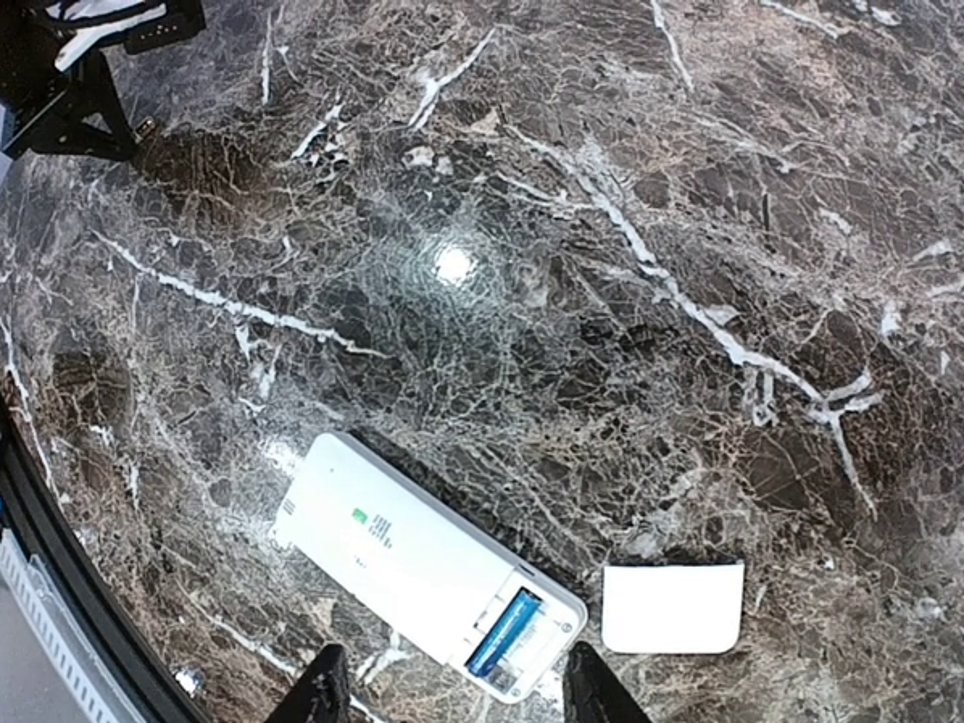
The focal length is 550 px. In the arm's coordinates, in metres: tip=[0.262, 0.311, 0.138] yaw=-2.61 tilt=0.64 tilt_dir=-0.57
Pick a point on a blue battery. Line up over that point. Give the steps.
Blue battery: at (524, 605)
Going straight down, the gripper lands at: (558, 552)
Error right in the image ≈ -0.011 m
Error up in the image ≈ -0.019 m
Image right, in the arm's axes = (cos(yaw), sin(yaw)) = (cos(-2.61), sin(-2.61)) = (-0.862, -0.507)
Image up, in the arm's axes = (-sin(yaw), cos(yaw)) = (0.507, -0.862)
Move = error right × image right + error up × image up = -0.011 × (-0.862, -0.507) + (-0.019) × (0.507, -0.862) = (0.000, 0.022) m
Goal = tip + move = (0.262, 0.311) + (0.000, 0.022) = (0.262, 0.333) m
Length of the move = √(0.000² + 0.022²) = 0.022 m
Already lined up (within 0.02 m)? 0.022 ≥ 0.02, so no
